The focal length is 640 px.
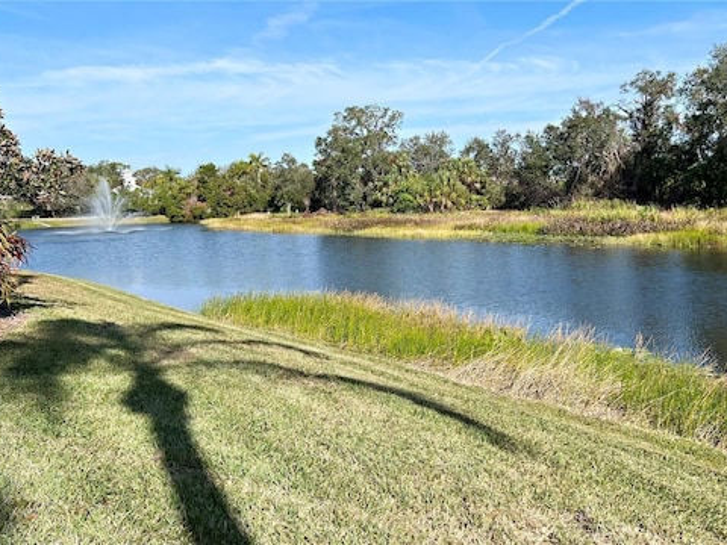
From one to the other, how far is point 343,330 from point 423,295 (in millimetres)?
7476

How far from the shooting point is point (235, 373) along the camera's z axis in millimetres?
5831

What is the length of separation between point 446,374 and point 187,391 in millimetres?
4281

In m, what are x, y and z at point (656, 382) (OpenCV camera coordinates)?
(3.56, 1.33, 7.71)

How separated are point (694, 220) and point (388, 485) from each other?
35302 mm

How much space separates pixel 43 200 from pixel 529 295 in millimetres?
13197

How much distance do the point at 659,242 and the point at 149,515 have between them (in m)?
32.3

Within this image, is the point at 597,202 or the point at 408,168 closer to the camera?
the point at 597,202

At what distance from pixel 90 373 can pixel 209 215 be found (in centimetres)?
7356

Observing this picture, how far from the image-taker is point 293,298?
12.9m

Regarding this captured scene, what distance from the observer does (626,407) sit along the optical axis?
7.37 meters

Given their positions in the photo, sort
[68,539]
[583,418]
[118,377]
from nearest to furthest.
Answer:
[68,539]
[118,377]
[583,418]

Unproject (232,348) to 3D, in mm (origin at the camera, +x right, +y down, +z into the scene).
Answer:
(-1449, 847, 7142)

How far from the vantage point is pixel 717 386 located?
7.27m

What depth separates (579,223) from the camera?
1476 inches

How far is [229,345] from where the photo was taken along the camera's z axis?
734cm

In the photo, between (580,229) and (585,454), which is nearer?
(585,454)

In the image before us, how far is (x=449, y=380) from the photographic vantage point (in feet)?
25.3

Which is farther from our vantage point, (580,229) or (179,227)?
(179,227)

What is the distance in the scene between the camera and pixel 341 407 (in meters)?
5.08

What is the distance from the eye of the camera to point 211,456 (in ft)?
12.9

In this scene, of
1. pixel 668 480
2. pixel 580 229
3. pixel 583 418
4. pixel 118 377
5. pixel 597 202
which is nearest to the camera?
pixel 668 480

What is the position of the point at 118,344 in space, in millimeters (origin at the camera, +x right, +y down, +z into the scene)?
(-2478, 729, 6562)
